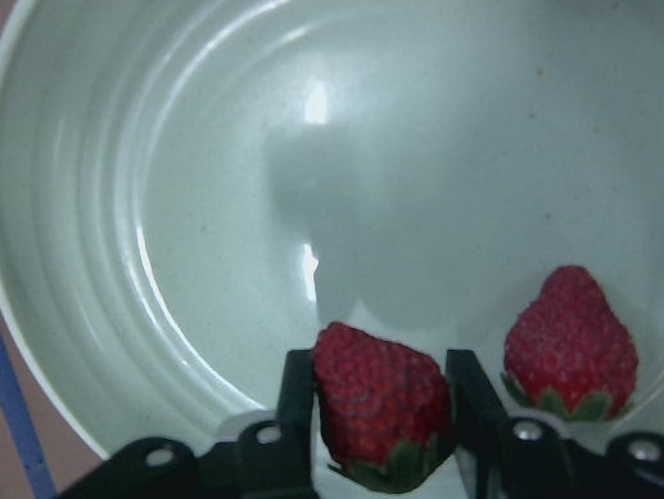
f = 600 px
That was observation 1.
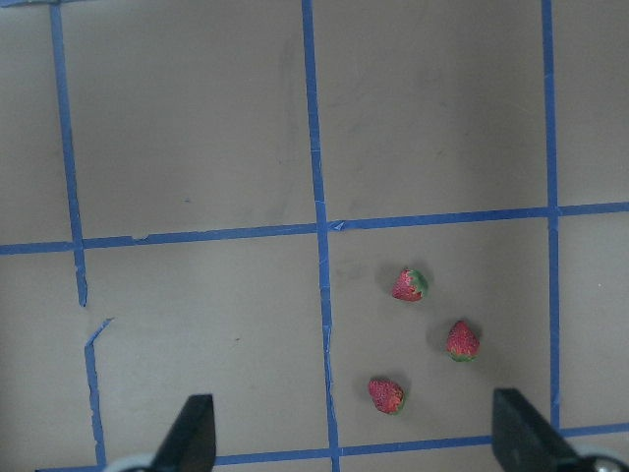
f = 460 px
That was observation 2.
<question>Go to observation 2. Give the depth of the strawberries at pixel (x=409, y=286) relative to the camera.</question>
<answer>Close to 44 centimeters.</answer>
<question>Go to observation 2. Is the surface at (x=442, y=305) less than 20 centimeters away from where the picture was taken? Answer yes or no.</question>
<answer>No.</answer>
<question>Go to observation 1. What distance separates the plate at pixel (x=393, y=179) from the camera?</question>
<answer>Depth: 15 centimeters.</answer>
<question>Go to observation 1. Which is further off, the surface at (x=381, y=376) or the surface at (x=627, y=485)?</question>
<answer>The surface at (x=381, y=376) is further.</answer>
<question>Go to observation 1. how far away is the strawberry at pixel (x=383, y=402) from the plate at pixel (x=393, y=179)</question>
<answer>Approximately 5 centimeters.</answer>
